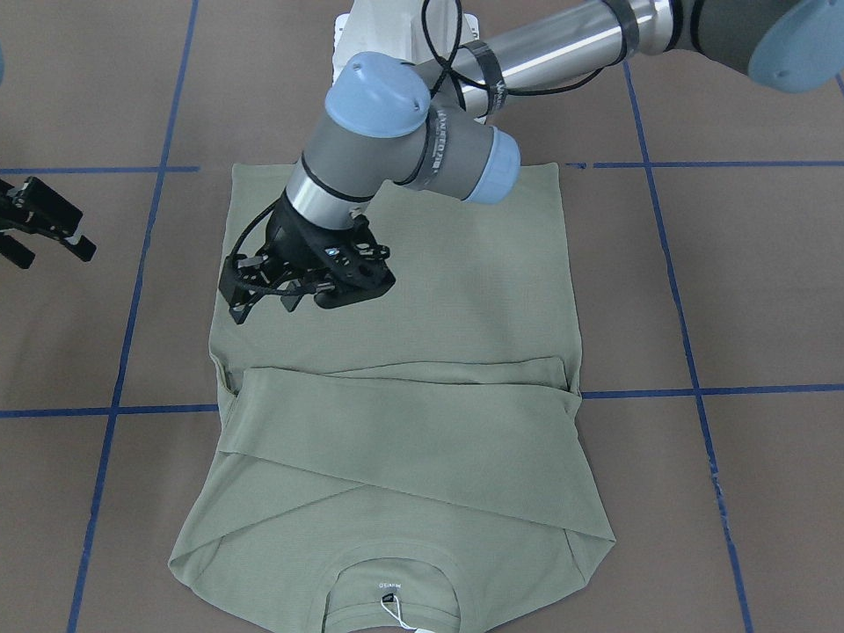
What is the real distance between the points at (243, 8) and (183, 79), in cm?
19.1
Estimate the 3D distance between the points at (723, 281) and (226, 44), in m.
0.95
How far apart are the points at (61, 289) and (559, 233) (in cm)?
74.5
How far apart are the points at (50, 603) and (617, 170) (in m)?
0.99
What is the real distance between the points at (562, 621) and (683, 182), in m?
0.70
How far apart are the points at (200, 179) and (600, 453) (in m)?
0.74
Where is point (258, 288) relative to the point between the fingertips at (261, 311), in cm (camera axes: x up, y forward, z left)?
2.3, -6.8, -1.8
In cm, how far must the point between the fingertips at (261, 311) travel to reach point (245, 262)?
11.7
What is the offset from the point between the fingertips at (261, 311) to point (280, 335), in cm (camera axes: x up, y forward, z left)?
-3.1, 16.2, 2.5
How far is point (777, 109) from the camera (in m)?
1.08
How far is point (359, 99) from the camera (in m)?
0.48
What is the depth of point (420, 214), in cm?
95.7
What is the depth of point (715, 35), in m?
0.67
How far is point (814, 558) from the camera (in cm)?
77.3
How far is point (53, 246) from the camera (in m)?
0.91
